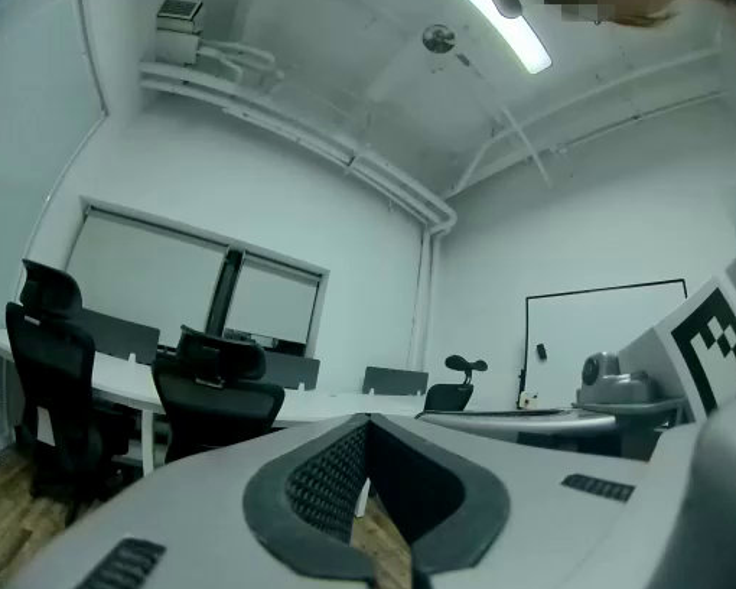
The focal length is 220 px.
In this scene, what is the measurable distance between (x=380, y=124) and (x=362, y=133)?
207 mm

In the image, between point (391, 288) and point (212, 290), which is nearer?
point (212, 290)

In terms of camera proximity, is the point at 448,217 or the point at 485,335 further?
the point at 448,217

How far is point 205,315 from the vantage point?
136.0cm

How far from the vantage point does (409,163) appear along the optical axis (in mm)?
2483

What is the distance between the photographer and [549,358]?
119.8 cm

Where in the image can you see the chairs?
(55, 384)

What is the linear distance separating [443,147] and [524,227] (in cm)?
126.7

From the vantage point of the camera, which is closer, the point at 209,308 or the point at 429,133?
the point at 209,308

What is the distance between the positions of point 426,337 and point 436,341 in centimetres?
12.9

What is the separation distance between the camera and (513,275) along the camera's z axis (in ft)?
6.08

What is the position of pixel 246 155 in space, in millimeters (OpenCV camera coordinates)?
(-1019, -1194, 1545)

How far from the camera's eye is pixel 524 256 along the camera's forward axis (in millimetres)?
1805

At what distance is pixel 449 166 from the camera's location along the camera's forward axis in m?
2.42

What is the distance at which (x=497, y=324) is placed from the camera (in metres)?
1.84

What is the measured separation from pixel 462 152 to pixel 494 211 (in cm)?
78.8

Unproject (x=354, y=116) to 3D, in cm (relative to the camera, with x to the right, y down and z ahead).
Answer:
(-13.2, -183.7, 191.5)

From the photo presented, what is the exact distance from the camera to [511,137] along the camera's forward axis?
1858 millimetres
